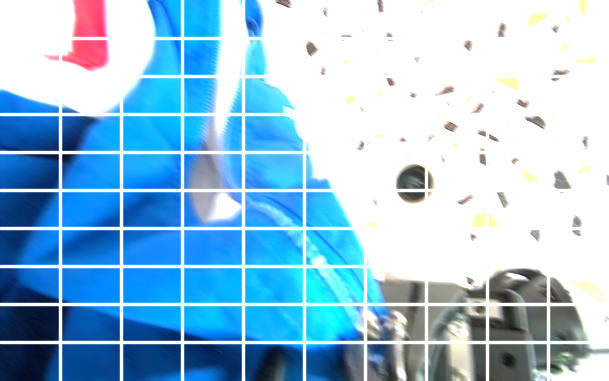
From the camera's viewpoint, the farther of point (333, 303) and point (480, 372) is point (480, 372).
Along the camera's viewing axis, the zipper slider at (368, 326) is 88 millimetres out.
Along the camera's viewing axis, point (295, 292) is 78 millimetres out.
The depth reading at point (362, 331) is 88 millimetres.
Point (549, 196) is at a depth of 646 millimetres.
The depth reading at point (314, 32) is 716 millimetres.
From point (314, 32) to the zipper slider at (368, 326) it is 751 millimetres.
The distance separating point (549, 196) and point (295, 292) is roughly 824 millimetres.
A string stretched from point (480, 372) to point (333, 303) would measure 109 millimetres.
